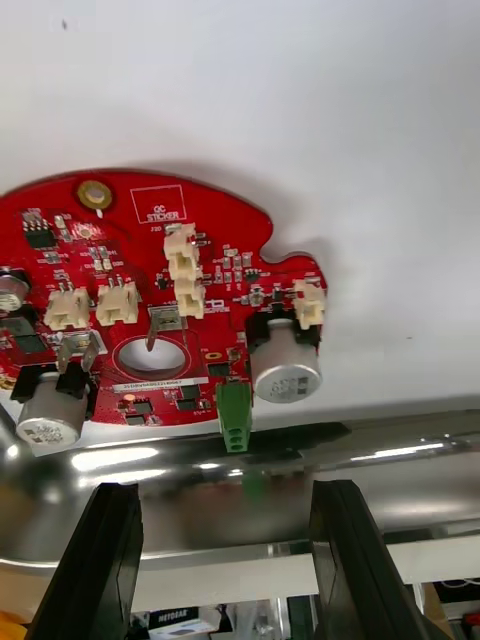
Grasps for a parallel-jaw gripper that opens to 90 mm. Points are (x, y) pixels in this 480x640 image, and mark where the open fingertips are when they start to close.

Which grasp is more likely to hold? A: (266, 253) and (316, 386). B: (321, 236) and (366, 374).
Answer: A

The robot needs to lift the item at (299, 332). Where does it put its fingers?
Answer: [[205, 284], [345, 376]]

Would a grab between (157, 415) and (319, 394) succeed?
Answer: Yes

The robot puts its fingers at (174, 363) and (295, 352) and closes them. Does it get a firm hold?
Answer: No

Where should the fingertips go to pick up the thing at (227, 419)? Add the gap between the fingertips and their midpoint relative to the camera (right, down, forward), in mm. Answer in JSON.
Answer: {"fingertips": [[185, 410], [288, 403]], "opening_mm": 32, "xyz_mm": [2, 29, 120]}

